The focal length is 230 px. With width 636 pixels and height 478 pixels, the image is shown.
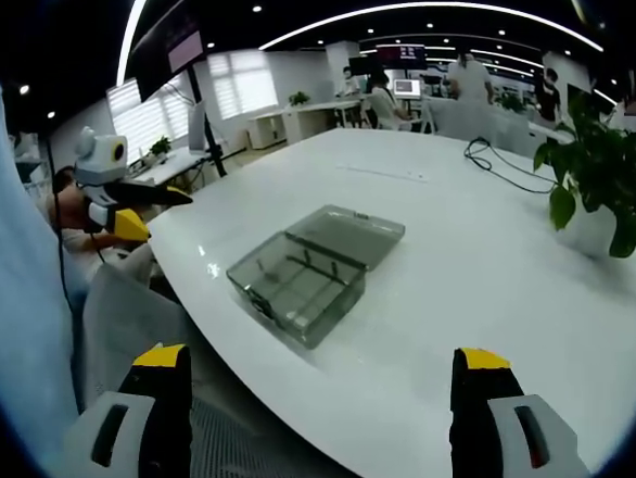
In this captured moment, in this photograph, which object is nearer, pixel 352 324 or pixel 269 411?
pixel 269 411

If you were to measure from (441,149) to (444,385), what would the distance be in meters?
0.833

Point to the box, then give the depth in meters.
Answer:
[297,287], 0.322 meters

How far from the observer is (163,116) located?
3.250m

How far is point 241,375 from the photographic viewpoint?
0.221 m

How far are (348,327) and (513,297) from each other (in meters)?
0.238

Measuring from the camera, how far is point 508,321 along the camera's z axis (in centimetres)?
20.1

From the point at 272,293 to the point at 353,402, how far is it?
0.618ft

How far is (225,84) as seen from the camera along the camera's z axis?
148.58 inches

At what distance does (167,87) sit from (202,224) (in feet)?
15.493

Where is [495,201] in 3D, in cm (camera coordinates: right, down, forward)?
(41.1, -9.2, 41.2)

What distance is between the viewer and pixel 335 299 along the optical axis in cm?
23.6

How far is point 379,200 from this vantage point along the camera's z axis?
1.587 feet

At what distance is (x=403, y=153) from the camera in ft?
2.400

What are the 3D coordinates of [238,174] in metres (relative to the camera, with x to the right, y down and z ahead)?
(-0.318, -0.260, 0.855)

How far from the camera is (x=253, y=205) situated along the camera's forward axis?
0.575m

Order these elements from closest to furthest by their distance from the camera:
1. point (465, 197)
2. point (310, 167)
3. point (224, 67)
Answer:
point (465, 197) → point (310, 167) → point (224, 67)

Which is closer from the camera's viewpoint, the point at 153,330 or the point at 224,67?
the point at 153,330
